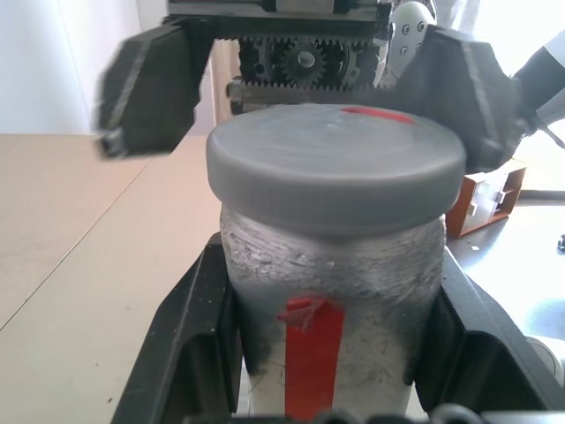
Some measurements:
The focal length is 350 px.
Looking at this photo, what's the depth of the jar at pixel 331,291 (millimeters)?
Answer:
57
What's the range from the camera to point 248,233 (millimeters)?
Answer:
59
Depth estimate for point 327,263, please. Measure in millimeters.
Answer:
55
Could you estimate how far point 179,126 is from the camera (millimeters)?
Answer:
95
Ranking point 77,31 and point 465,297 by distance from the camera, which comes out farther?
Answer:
point 77,31
